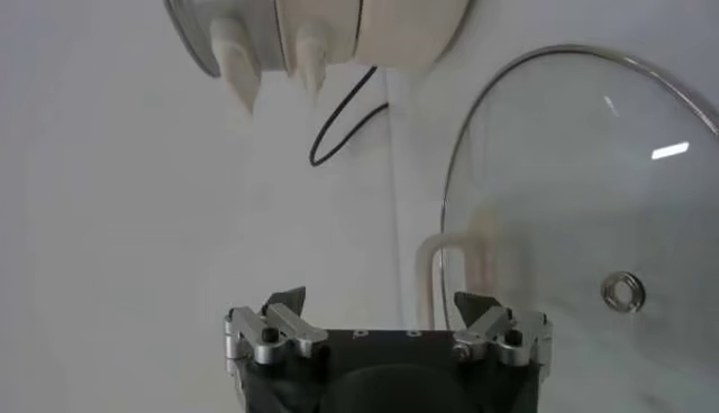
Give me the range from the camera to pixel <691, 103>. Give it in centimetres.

13

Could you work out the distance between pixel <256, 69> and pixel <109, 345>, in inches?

18

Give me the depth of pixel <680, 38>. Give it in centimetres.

13

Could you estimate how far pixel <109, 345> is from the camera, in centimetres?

52

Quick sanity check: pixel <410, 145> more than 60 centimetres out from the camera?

no

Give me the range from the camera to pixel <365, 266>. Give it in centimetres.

57

